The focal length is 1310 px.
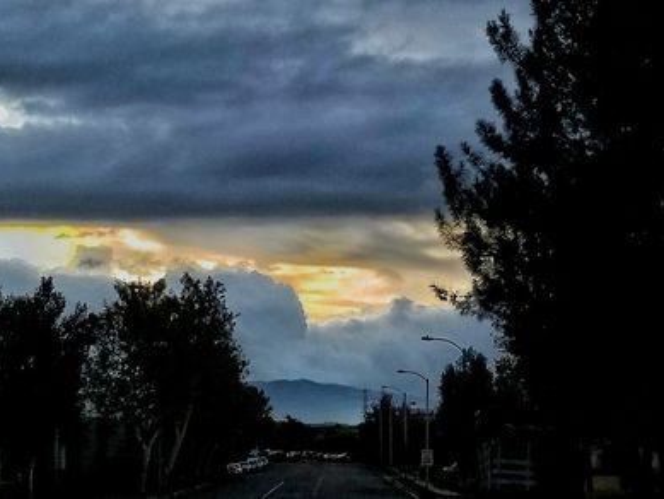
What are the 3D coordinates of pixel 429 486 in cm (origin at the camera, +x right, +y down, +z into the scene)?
(576, 1400, 7777)

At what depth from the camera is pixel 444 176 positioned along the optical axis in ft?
89.8

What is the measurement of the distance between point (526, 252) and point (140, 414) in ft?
141

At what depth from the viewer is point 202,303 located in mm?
68620

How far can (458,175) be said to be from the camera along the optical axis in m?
27.6

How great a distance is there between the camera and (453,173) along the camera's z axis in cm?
2748

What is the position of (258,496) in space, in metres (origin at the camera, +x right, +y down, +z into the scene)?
(-3.71, 12.46, 66.19)

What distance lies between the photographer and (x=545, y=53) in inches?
977

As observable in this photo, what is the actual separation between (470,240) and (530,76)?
3.61 m

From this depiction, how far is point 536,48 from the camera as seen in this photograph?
25.0 meters

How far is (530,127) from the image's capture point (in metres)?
25.6

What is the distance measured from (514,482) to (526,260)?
38.0 m

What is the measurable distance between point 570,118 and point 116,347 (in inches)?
1772

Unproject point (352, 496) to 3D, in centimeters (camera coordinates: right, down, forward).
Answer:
(104, 1250, 6648)

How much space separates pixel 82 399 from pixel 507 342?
29263 millimetres

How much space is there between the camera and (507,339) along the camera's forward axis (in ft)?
95.2

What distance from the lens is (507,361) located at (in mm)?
46457
